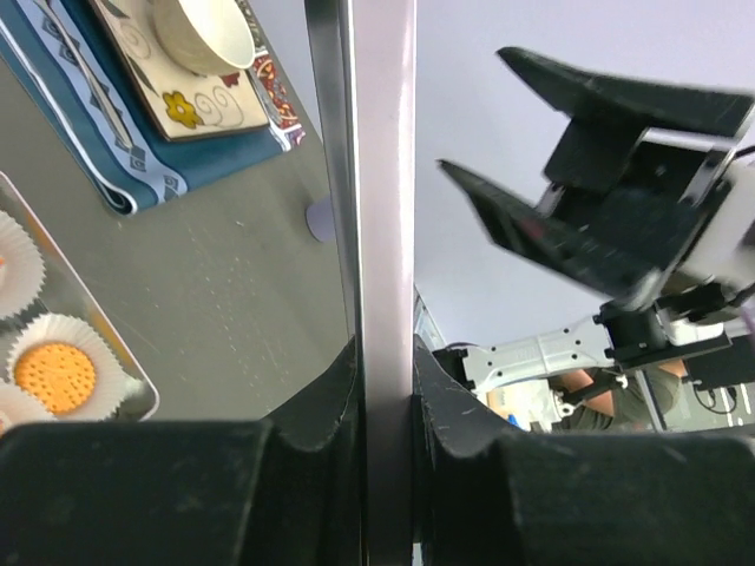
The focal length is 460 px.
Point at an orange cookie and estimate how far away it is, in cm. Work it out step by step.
Location: (56, 372)
Edges: (27, 350), (87, 398)
Apparent size = sqrt((87 - 27)^2 + (398 - 350)^2) = 77 px
True size ≈ 5.0 cm
Distance from the camera = focal length * true size / apparent size = 460 * 5.0 / 77 = 29.9 cm
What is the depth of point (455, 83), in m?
0.773
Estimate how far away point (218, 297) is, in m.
0.486
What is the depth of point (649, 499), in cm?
3.0
